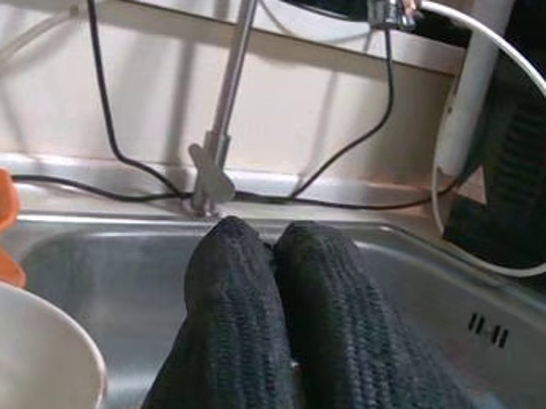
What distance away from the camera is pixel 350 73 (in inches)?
32.25

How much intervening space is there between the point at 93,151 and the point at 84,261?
5.87 inches

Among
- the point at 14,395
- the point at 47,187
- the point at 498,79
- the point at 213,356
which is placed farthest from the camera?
the point at 498,79

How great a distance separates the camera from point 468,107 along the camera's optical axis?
0.783 metres

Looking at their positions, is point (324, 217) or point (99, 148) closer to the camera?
point (99, 148)

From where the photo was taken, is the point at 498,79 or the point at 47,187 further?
the point at 498,79

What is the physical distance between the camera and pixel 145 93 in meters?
0.672

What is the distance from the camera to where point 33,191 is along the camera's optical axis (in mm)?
610

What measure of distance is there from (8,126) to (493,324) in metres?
0.530

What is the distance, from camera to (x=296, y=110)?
794mm

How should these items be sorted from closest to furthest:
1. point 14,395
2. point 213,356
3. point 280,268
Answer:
1. point 213,356
2. point 280,268
3. point 14,395

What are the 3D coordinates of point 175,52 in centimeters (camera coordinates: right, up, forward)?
(-10.5, 16.1, 67.5)

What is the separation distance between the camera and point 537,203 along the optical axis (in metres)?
0.713

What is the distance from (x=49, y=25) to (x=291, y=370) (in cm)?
58.9

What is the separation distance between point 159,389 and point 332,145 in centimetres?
79.3

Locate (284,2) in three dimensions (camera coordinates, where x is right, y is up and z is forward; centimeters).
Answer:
(1.0, 21.6, 68.5)

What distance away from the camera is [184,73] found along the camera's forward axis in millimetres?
690

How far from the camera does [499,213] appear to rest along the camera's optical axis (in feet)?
2.457

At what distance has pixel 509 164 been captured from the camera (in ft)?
2.440

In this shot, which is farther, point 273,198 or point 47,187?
point 273,198

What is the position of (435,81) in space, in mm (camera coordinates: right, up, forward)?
(220, 168, 891)

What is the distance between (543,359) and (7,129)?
56.7 centimetres
